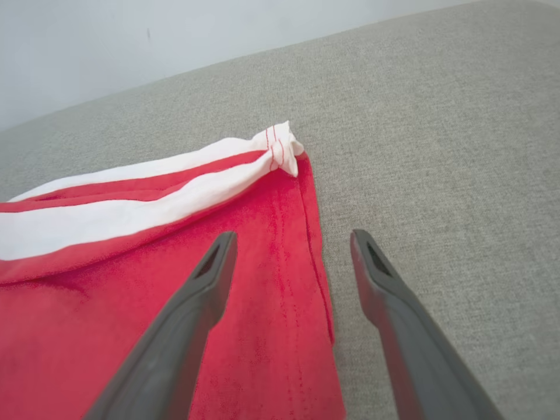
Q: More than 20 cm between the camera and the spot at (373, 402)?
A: Nope
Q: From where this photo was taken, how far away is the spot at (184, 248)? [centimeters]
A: Approx. 16.5 cm
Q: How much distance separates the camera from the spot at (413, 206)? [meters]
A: Approx. 0.147 m
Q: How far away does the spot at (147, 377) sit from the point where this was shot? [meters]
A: Approx. 0.059 m
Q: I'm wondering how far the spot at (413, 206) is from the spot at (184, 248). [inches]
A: Approx. 5.0 in
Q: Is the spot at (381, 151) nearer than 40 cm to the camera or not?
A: Yep
